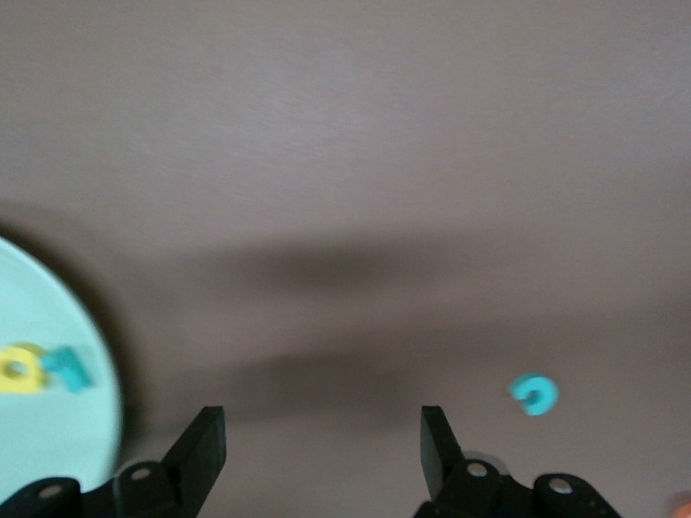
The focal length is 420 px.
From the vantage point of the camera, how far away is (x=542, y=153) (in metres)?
0.231

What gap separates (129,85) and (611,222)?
0.272 meters

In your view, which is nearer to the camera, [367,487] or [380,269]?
[380,269]

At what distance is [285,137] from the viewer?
21.6cm

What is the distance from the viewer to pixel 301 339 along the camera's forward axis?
0.235m

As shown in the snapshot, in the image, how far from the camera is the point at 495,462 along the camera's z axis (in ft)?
0.855

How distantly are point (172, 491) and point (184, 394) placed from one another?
0.143 metres

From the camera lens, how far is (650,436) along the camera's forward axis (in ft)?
0.880

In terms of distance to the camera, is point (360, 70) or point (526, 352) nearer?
point (360, 70)

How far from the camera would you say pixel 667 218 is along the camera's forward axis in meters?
0.244

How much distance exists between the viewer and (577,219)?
23.9cm

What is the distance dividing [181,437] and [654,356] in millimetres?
276

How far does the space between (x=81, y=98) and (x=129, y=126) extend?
0.025 m

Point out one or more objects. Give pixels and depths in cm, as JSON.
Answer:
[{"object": "green plate", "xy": [53, 433], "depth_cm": 22.2}, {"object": "teal letter", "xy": [71, 366], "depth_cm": 21.5}]

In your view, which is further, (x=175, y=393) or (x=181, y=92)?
(x=175, y=393)

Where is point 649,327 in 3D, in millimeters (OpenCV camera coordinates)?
(185, 39, 255)

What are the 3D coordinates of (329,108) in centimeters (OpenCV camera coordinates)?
(-1.0, -8.0, 21.6)

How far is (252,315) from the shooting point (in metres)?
0.230
